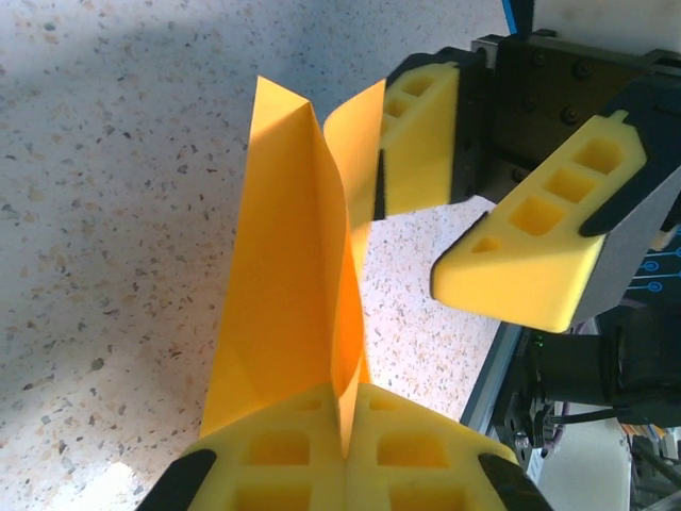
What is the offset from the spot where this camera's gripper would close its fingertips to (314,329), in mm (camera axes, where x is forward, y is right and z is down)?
(36, -9, -11)

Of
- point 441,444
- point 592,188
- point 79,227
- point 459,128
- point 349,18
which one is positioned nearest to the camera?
point 441,444

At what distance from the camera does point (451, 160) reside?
0.164 metres

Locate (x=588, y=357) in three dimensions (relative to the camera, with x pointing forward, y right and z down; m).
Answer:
(0.353, 0.214, 0.088)

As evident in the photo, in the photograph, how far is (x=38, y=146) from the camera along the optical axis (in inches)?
4.60

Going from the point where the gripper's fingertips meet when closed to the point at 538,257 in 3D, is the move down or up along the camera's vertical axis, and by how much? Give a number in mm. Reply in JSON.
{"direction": "up", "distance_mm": 34}

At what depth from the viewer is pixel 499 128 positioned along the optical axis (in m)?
0.165

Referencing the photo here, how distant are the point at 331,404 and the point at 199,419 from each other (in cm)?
8.7

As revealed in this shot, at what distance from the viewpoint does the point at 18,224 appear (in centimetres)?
11.2

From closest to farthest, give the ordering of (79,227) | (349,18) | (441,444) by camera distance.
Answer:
(441,444) < (79,227) < (349,18)

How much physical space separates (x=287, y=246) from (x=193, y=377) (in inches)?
2.40

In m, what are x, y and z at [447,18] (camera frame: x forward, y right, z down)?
(0.349, 0.091, -0.201)

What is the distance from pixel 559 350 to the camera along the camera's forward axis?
371 mm

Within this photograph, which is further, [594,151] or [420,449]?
[594,151]

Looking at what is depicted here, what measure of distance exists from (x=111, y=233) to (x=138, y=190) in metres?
0.018

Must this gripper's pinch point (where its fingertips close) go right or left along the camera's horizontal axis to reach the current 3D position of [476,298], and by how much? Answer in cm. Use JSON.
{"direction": "right", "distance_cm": 3.5}

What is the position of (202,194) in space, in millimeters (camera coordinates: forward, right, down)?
(155, -52, -23)

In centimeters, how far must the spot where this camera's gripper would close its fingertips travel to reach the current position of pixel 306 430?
2.6

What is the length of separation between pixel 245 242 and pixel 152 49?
0.083 metres

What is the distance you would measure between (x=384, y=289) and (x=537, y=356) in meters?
0.225

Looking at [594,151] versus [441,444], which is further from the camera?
[594,151]

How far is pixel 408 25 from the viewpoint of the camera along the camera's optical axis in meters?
0.295

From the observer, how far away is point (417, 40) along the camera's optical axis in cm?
30.4

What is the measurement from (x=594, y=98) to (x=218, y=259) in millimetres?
140

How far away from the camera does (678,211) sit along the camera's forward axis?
127 mm

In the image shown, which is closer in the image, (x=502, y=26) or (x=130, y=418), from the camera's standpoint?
(x=130, y=418)

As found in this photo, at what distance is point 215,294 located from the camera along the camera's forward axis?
15.5 cm
